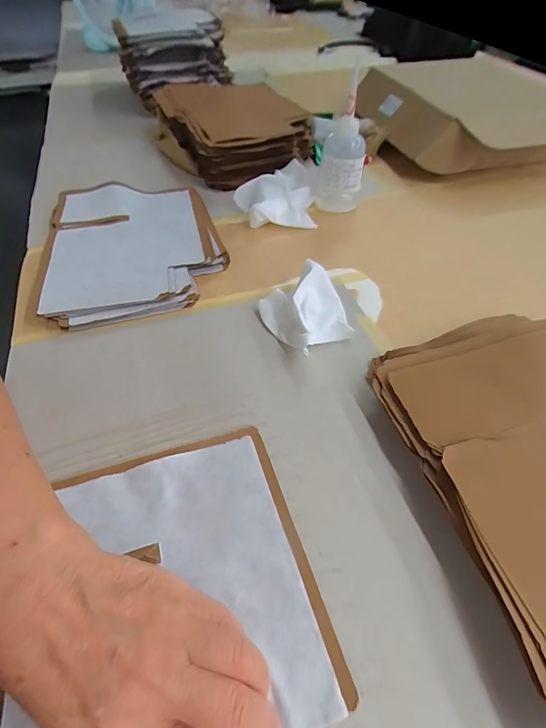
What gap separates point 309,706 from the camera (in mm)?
208

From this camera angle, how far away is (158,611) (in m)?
0.184

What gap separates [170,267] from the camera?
1.400 ft

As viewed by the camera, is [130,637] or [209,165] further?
[209,165]

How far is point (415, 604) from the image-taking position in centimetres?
24.3

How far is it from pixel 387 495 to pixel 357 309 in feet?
0.677

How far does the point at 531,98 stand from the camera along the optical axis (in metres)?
0.698

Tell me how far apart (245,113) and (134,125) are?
24.5 centimetres

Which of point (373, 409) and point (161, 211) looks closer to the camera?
point (373, 409)

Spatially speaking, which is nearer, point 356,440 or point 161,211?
point 356,440

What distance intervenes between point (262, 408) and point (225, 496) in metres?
0.083

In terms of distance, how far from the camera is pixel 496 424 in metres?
0.284

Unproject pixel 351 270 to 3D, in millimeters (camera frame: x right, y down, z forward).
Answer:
(99, -118, 458)

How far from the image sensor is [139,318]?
39.5 centimetres

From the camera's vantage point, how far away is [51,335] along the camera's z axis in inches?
14.81

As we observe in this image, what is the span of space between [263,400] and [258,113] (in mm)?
582

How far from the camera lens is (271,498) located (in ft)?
0.929

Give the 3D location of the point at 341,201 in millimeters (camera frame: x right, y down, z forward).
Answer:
(102, -242, 544)

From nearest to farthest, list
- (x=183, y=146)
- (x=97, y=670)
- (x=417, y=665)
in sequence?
1. (x=97, y=670)
2. (x=417, y=665)
3. (x=183, y=146)

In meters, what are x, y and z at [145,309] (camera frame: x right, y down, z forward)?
(-0.138, -0.059, 0.394)

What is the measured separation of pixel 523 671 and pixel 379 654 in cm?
8.3

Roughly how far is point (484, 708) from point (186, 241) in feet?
1.605

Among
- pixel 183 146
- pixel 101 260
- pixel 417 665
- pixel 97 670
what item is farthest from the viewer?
pixel 183 146
